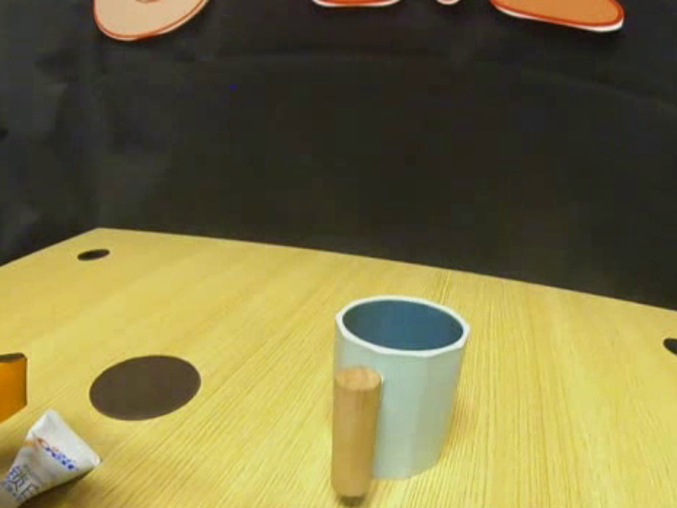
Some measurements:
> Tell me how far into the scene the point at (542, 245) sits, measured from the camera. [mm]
545 mm.
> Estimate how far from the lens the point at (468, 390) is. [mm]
329 mm.
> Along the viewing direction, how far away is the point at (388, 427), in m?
0.225 m.
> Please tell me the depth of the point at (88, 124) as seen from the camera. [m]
0.637 m.
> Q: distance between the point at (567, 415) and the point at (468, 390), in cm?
7.9 cm.
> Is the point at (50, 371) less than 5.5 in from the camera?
No.
